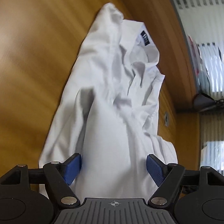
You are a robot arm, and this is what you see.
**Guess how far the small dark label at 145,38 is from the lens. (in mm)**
406mm

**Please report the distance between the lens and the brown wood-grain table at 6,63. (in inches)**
4.9in

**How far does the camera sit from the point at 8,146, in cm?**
12.4cm

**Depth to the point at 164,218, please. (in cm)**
4.5cm

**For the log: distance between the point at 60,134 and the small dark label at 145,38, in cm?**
37.2cm

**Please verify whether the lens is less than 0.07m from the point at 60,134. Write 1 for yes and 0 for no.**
0

